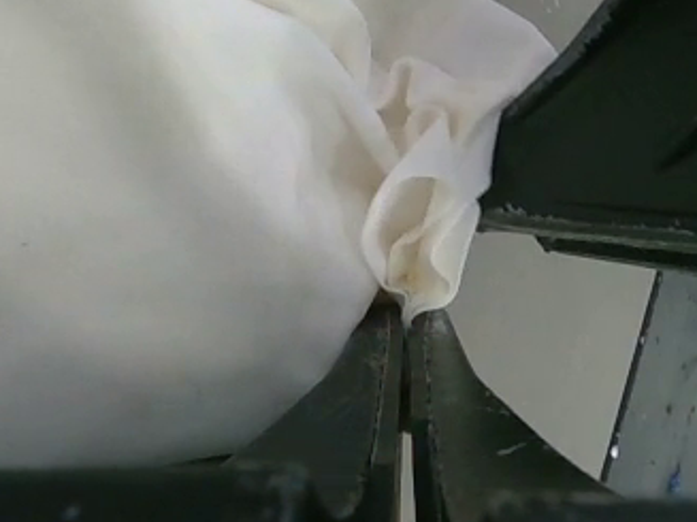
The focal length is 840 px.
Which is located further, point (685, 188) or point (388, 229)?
point (388, 229)

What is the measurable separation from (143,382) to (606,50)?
0.080 m

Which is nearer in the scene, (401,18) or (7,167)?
(7,167)

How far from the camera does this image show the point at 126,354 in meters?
0.107

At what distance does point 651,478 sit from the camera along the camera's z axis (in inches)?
11.95

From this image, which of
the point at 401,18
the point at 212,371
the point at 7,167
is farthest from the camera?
the point at 401,18

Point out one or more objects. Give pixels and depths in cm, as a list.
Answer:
- cream-white cloth underwear [28, 133]: 9.4 cm

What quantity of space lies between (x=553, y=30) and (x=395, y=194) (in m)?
0.115

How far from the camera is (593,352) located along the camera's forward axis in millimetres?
260

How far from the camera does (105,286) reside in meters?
0.103

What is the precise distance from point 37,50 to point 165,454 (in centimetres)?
5.4

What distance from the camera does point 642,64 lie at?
0.375 feet

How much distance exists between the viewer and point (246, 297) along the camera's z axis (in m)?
0.120

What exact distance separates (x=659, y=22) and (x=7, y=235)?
0.291 ft

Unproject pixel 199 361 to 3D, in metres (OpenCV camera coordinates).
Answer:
(-0.020, 0.014, 0.116)

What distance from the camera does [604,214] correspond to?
11.6cm

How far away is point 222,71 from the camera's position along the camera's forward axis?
0.113 m

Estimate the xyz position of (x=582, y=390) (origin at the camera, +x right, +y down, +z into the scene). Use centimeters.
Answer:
(7.1, 3.9, 25.1)
